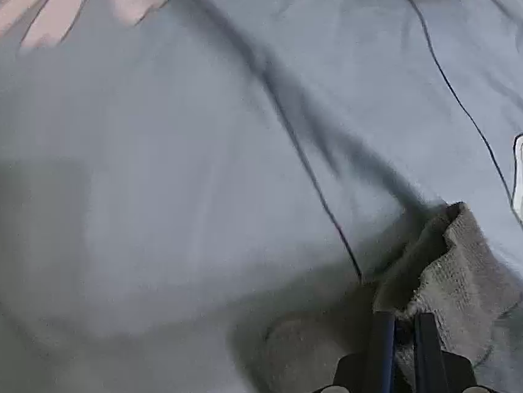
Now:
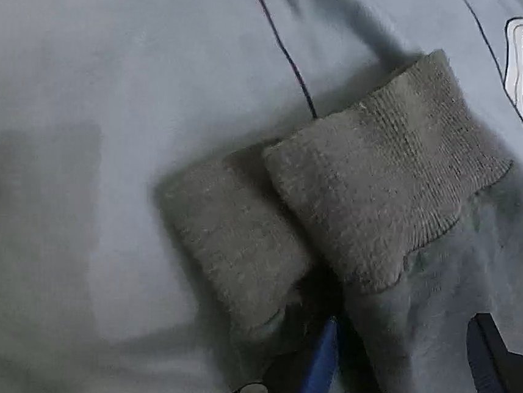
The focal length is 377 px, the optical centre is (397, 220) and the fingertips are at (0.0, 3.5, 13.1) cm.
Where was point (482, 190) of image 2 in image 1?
[498, 318]
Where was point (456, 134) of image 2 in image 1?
[483, 278]
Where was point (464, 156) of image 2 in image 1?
[488, 294]
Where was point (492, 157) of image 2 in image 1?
[508, 293]
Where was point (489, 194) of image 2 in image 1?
[502, 319]
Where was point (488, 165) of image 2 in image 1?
[505, 299]
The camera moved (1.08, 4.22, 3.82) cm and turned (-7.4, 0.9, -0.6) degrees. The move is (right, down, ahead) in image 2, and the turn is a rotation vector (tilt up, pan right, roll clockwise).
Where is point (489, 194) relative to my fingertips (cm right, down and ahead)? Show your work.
Same point in image 1: (502, 319)
Lens distortion: too large to triangulate
Depth ≈ 15.9 cm
Right of the camera ≈ 4.0 cm
Down from the camera ≈ -1.2 cm
From the fingertips = (right, down, depth) - fingertips = (4.0, -1.2, 15.9) - (0.0, 3.5, 13.1) = (4.0, -4.7, 2.8) cm
If I closed now, would that point be between the fingertips? no
